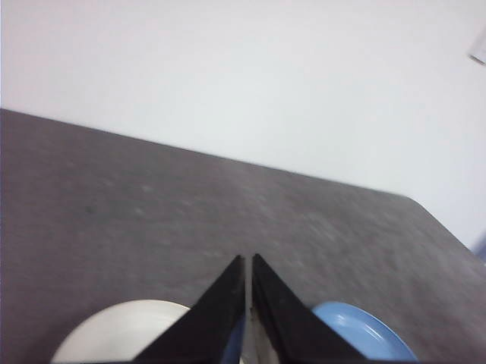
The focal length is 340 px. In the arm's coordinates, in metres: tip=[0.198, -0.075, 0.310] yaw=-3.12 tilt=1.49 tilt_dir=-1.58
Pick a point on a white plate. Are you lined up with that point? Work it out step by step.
White plate: at (122, 334)
Spot straight below the gripper: below the image
Error right in the image ≈ -0.047 m
Error up in the image ≈ 0.185 m
Image right, in the arm's axes = (cos(yaw), sin(yaw)) = (cos(-3.12), sin(-3.12)) = (-1.000, -0.022)
Image up, in the arm's axes = (-sin(yaw), cos(yaw)) = (0.022, -1.000)
Move = error right × image right + error up × image up = -0.047 × (-1.000, -0.022) + 0.185 × (0.022, -1.000) = (0.051, -0.184) m
Target = tip + move = (0.198, -0.075) + (0.051, -0.184) = (0.249, -0.259) m
Distance to move = √(0.051² + (-0.184)²) = 0.191 m
Lined up (within 0.02 m)? 0.191 ≥ 0.02, so no
